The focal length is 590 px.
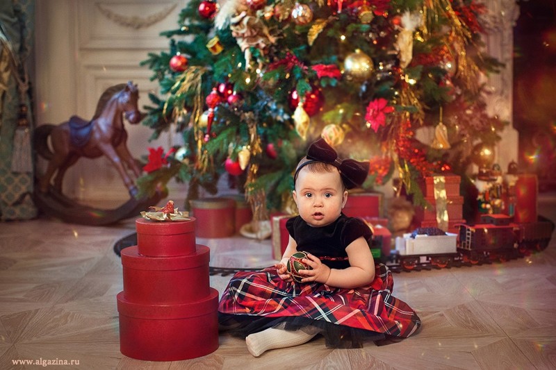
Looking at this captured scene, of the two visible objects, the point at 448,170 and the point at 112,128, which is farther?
the point at 112,128

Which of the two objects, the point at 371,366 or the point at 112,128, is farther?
the point at 112,128

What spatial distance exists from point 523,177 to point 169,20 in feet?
8.13

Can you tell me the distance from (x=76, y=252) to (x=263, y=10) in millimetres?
1342

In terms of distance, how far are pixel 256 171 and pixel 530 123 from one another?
256cm

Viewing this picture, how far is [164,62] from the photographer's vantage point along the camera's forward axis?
9.93 ft

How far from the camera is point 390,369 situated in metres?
1.30

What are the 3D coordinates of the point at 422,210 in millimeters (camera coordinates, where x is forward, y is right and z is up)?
(2557, 629, -112)

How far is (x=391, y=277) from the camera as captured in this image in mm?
1659

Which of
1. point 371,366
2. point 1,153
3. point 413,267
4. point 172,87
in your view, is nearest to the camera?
point 371,366

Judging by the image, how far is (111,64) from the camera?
155 inches

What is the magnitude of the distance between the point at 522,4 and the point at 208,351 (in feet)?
11.8

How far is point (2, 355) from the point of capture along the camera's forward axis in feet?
4.63

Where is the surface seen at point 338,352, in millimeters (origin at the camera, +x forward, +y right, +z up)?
(1411, 145, -403)

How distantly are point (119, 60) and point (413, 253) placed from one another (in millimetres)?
2555

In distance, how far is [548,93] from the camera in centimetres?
421

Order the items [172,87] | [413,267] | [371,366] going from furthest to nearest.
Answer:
1. [172,87]
2. [413,267]
3. [371,366]

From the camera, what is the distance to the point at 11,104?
351 centimetres

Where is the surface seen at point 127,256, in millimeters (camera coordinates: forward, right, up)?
(1360, -349, -166)

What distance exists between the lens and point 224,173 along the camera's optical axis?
3320mm

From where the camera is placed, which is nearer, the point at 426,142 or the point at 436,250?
the point at 436,250

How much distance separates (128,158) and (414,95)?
1682 millimetres

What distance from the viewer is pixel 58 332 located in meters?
1.58
